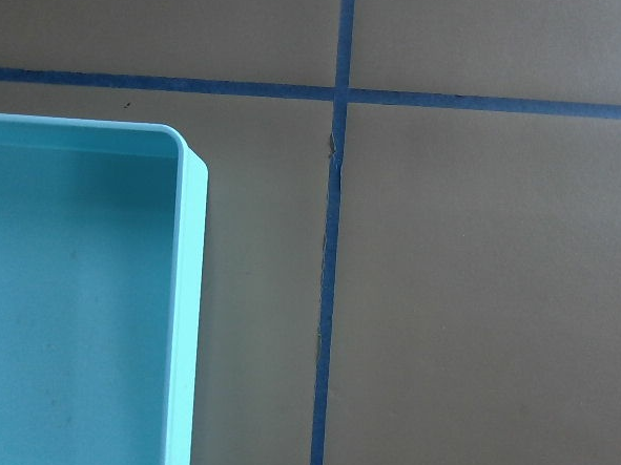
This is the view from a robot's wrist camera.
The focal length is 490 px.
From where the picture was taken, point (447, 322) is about 0.38m away.
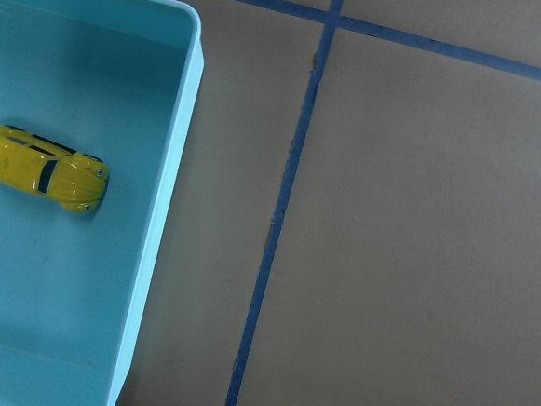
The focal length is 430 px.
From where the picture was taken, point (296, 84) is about 0.38m away.
